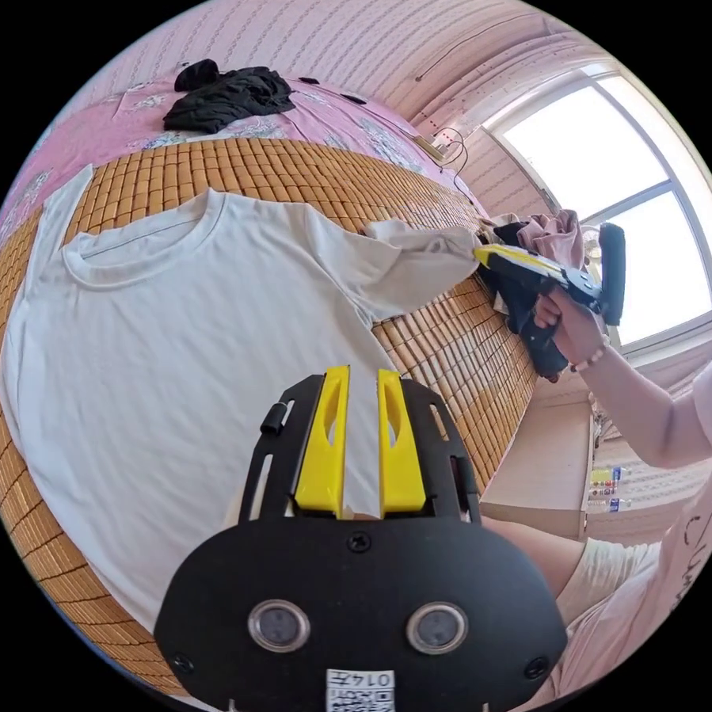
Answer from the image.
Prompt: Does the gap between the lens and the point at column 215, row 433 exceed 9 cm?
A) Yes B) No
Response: A) Yes

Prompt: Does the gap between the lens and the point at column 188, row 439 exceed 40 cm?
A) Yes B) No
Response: B) No

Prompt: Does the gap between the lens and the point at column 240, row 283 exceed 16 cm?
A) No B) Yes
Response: B) Yes

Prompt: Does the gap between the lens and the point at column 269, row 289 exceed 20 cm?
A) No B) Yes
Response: B) Yes

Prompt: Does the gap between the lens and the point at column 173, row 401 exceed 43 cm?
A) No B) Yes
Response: A) No

